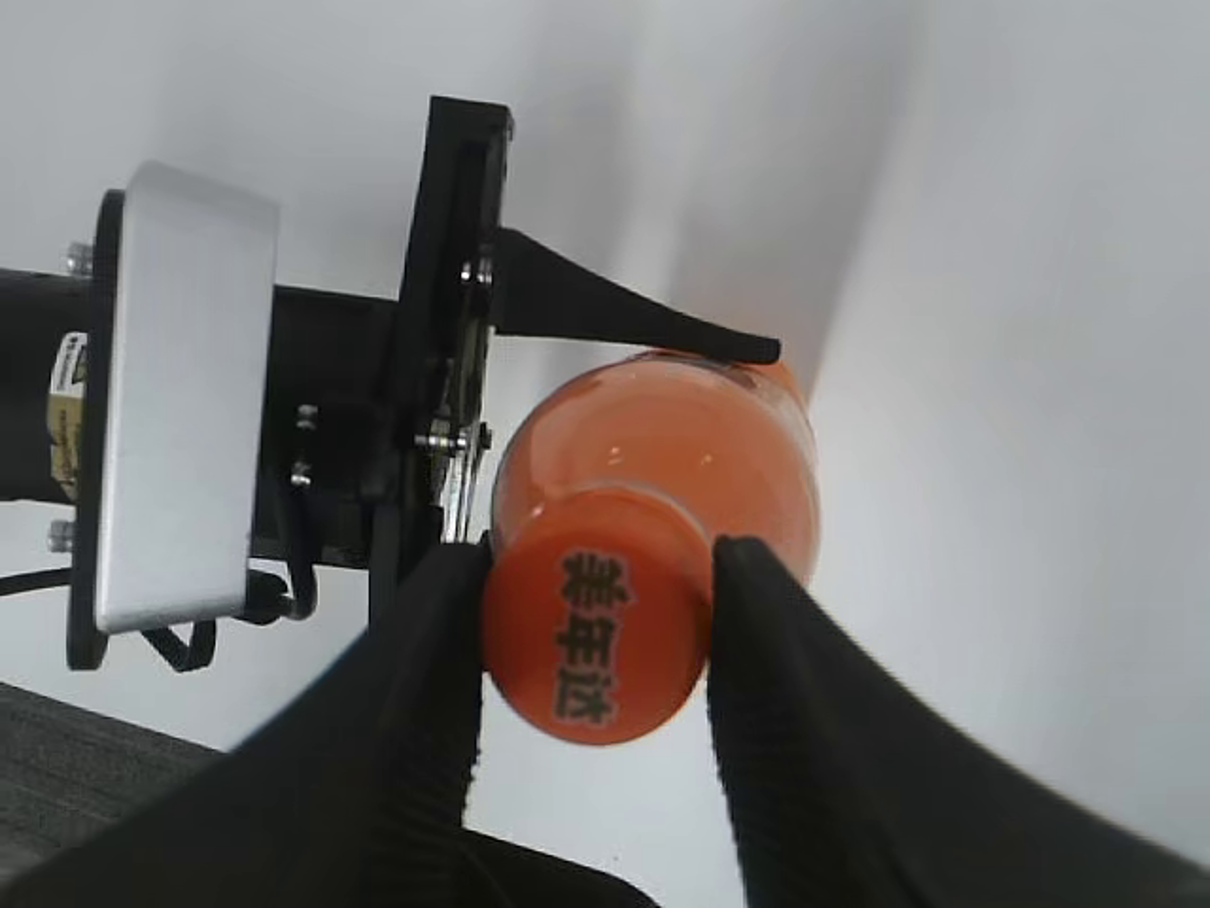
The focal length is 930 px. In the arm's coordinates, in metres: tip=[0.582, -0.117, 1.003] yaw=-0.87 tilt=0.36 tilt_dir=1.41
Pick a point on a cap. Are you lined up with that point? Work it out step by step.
Cap: pixel (590, 642)
Going straight down, the gripper lands at: (600, 613)
Gap right in the image: about 0.000 m
Gap up in the image: about -0.001 m
Image right, in the arm's axes = (cos(yaw), sin(yaw)) = (cos(-0.87), sin(-0.87)) = (0.645, -0.764)
Image up, in the arm's axes = (-sin(yaw), cos(yaw)) = (0.764, 0.645)
Move = gap right * image right + gap up * image up = 0.000 * (0.645, -0.764) + (-0.001) * (0.764, 0.645) = (-0.001, -0.001) m
New position = tip + move = (0.582, -0.117) + (-0.001, -0.001) = (0.581, -0.118) m
Distance to move = sqrt((-0.001)^2 + (-0.001)^2) = 0.001 m
Lined up (within 0.02 m)? 0.001 < 0.02, so yes
